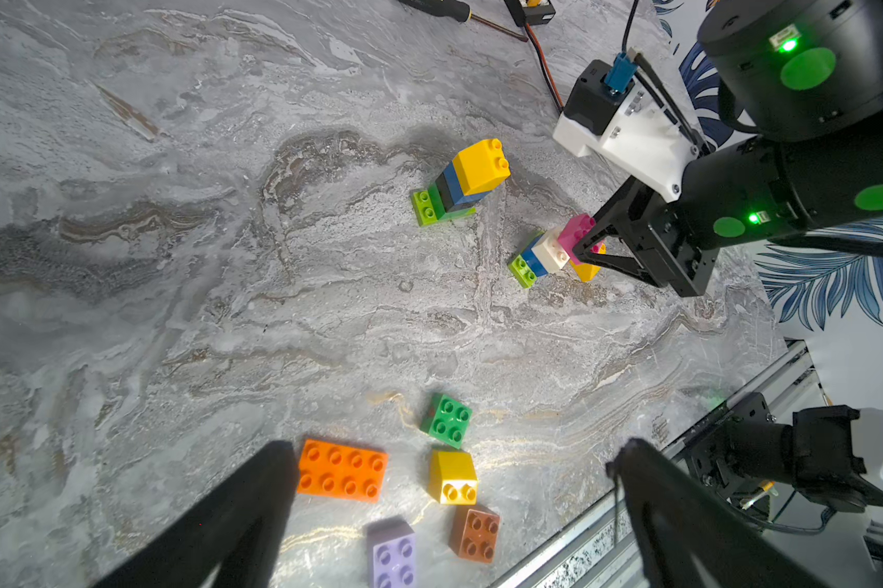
**Filling the blank in 'the orange brick at pixel column 340, row 470 is to the ___ of the pink brick at pixel column 579, row 224', which word makes it true, right or left?
A. right
B. left**
B. left

**Once the picture is given a quarter turn to the left, is the pink brick at pixel column 579, row 224 positioned lower or higher than the lilac brick at pixel column 392, row 540?
A. lower
B. higher**
B. higher

**If rows were numbered upward starting from the bottom edge, which of the pink brick at pixel column 579, row 224 or the lilac brick at pixel column 392, row 540 would be in a higher-numbered row?
A. the pink brick
B. the lilac brick**
A. the pink brick

**A scanner reads this picture one horizontal line at a time, beginning with the bottom line. Which of the lilac brick at pixel column 392, row 540 or the yellow brick at pixel column 479, row 161 does it reach first?
A. the lilac brick
B. the yellow brick**
A. the lilac brick

**To list the orange brick at pixel column 340, row 470 ahead of the yellow brick at pixel column 479, row 161 when naming things across the image from one edge to the other, which edge, right or left, do you begin at?
A. left
B. right**
A. left

